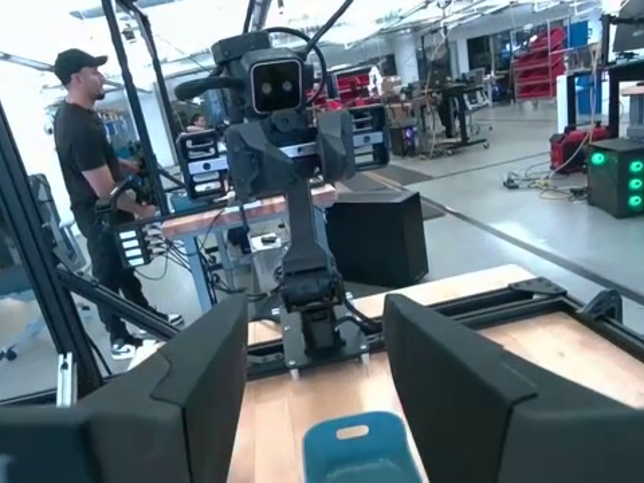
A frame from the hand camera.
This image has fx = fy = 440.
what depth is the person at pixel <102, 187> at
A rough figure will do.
1.8m, roughly.
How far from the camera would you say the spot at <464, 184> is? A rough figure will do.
Somewhere near 4.8m.
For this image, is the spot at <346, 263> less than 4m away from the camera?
Yep.
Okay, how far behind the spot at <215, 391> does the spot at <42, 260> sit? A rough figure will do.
The spot at <42, 260> is farther by 0.5m.
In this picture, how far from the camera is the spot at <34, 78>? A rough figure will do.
The depth is 3.9m.
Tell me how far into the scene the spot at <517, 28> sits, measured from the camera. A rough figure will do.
Close to 5.4m.
